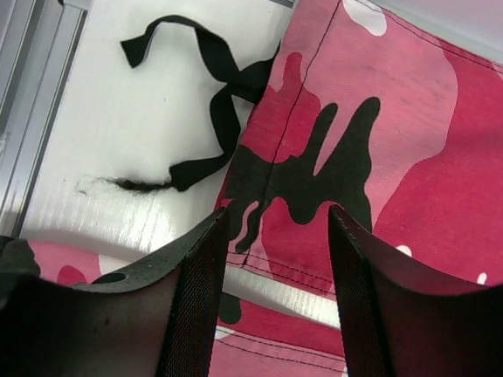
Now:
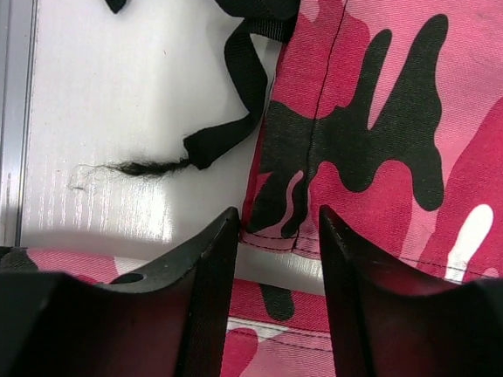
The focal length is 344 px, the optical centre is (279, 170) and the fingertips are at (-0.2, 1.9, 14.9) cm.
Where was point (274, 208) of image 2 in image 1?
[231, 228]
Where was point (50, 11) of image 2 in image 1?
[83, 61]
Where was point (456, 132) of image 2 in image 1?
[381, 185]
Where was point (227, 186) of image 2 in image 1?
[196, 208]
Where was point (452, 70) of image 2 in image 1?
[382, 138]
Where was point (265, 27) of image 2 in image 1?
[242, 91]
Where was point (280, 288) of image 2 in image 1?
[231, 295]
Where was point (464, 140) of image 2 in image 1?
[388, 192]
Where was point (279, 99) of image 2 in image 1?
[246, 144]
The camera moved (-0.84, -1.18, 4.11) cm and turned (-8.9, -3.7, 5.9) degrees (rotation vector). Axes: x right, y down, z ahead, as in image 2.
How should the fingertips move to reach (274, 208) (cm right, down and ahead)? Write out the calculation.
Match in image 1: (231, 228)
Lens distortion: small
Without the rotation = (231, 228) rotated by (8.9, 3.7, -5.9) degrees = (257, 177)
Shift in y = 177 - 208 = -31 px
Pixels from centre = 177 - 170 = 7 px
Depth = (focal length * move down - pixels from centre * move ahead) / shift = (344 * (-1.18) - 7 * 4.11) / (-31) = (-405.92 - 28.77) / (-31) = -434.69 / (-31) = 14.0 cm
Right of the camera = (x - centre x) * depth / focal length = (274 - 279) * 14.0 / 344 = -0.2 cm
Down from the camera = (y - centre y) * depth / focal length = (208 - 170) * 14.0 / 344 = 1.5 cm
Offset = (right, down, depth) - fingertips = (-0.2, 1.5, 14.0) - (-0.2, 1.9, 14.9) = (0.0, -0.4, -0.9) cm
Between the fingers? yes
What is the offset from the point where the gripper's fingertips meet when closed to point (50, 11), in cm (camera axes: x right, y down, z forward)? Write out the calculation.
Match in image 1: (83, 61)
Lens distortion: small
Without the rotation = (83, 61) rotated by (8.9, 3.7, -5.9) degrees = (88, 25)
Shift in x = 88 - 50 = 38 px
Pixels from centre = 88 - 279 = -191 px
Depth = (focal length * move right - pixels from centre * move ahead) / shift = (344 * (-0.84) - (-191) * 4.11) / 38 = (-288.96 - (-785.01)) / 38 = 496.05 / 38 = 13.1 cm
Right of the camera ~ -8.9 cm
Down from the camera ~ -6.2 cm
Offset = (right, down, depth) - fingertips = (-8.9, -6.2, 13.1) - (-0.2, 1.9, 14.9) = (-8.7, -8.1, -1.8) cm
Between the fingers? no
